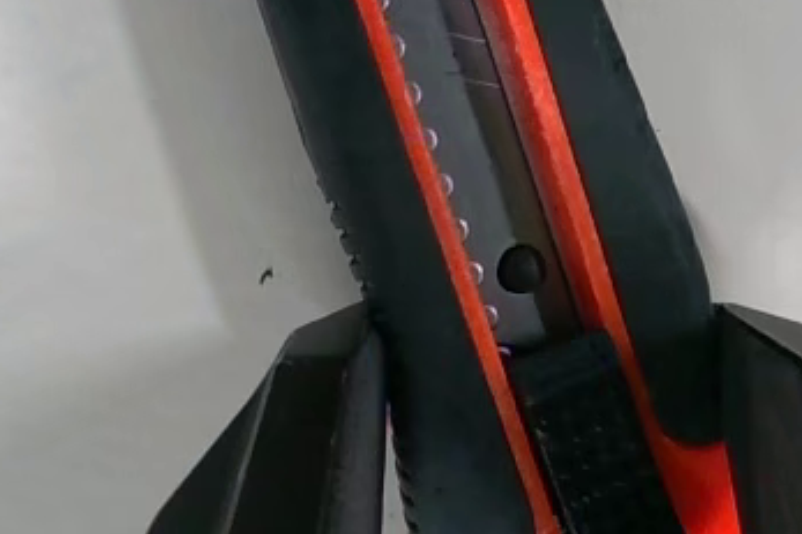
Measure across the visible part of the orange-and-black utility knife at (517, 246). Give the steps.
True size ≈ 3.4 cm
Endpoints: (366, 290), (677, 201)
Size in the image = √((677 − 366)² + (290 − 201)²) = 323 px
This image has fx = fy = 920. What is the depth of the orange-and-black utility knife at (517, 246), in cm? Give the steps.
Depth = focal length × true size / size in the image = 920 × 3.4 / 323 = 9.7 cm
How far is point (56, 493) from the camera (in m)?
0.10
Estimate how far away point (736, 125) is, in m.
0.12
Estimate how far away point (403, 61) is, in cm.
8.8
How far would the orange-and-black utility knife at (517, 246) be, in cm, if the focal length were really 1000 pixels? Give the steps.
Depth = focal length × true size / size in the image = 1000 × 3.4 / 323 = 10.5 cm
